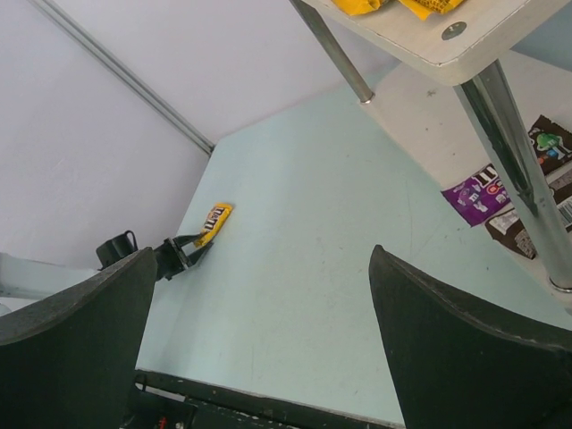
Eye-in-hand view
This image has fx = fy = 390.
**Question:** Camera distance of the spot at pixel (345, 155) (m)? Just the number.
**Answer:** 0.773

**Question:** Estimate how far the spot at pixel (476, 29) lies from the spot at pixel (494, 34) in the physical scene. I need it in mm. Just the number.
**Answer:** 9

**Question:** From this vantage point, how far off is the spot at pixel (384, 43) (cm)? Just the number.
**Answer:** 24.1

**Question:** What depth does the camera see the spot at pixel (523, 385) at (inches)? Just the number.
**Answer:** 2.6

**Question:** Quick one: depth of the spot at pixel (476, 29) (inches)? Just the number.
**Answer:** 7.4

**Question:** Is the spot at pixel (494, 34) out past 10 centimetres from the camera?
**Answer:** yep

